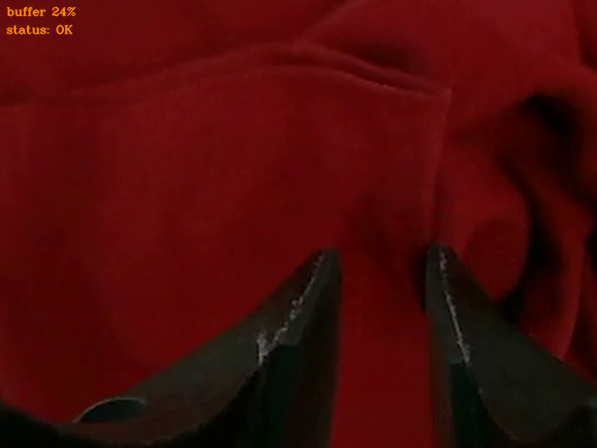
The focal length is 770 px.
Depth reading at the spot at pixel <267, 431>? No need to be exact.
88 mm
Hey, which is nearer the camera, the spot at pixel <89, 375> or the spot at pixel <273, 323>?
the spot at pixel <273, 323>
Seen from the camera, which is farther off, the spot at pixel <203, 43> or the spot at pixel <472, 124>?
the spot at pixel <203, 43>
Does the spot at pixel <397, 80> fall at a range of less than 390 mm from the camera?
yes
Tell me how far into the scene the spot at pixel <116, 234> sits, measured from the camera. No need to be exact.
216 mm
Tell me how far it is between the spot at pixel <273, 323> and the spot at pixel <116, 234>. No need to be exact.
119 mm
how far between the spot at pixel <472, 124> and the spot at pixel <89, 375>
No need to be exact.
125 mm
